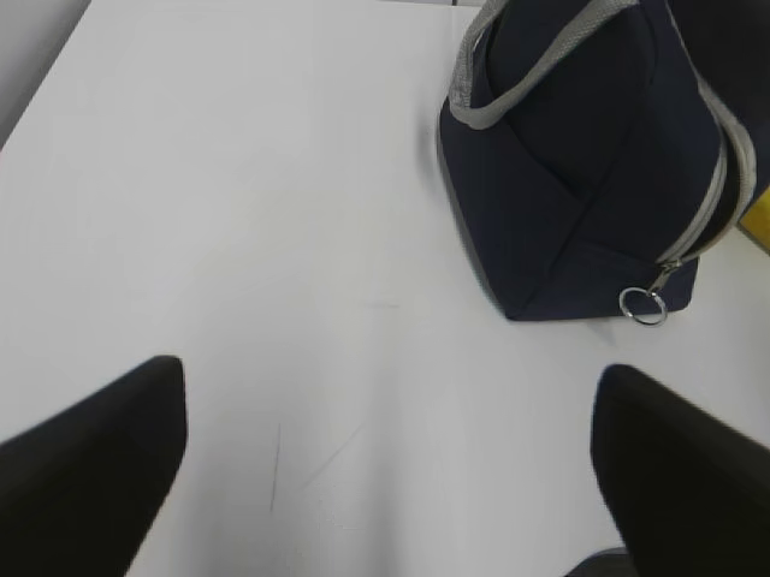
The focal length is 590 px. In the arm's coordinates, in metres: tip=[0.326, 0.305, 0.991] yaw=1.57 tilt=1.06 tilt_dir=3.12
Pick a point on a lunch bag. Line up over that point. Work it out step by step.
Lunch bag: pixel (578, 168)
Going straight down, the gripper lands: below the picture
Error right in the picture: about 0.107 m
Error up in the picture: about 0.203 m
Picture right, in the arm's axes = (cos(yaw), sin(yaw)) = (cos(1.57), sin(1.57)) = (0.001, 1.000)
Picture up, in the arm's axes = (-sin(yaw), cos(yaw)) = (-1.000, 0.001)
Move = error right * picture right + error up * picture up = 0.107 * (0.001, 1.000) + 0.203 * (-1.000, 0.001) = (-0.203, 0.107) m
Goal = tip + move = (0.326, 0.305) + (-0.203, 0.107) = (0.123, 0.412) m
Distance to move = sqrt((-0.203)^2 + 0.107^2) = 0.229 m
Lined up already (within 0.02 m)? 0.229 >= 0.02, so no
